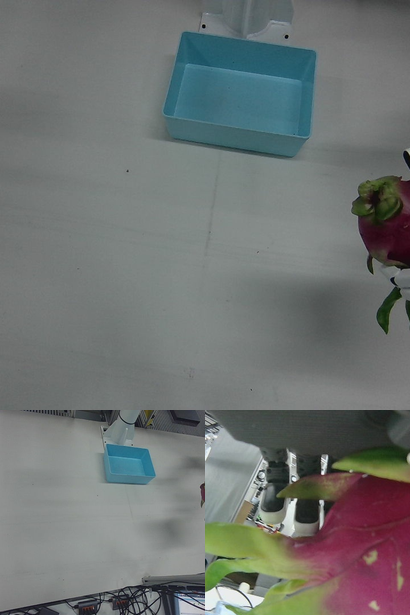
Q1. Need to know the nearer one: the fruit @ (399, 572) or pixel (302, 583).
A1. the fruit @ (399, 572)

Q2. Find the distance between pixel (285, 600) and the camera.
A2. 12.1 cm

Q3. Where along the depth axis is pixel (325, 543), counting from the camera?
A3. 10.9 cm

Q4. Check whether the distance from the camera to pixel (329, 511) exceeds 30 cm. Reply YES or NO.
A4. NO

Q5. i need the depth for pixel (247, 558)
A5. 13.1 cm

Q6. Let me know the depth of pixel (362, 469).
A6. 9.5 cm

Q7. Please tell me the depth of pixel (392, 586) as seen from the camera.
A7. 9.7 cm

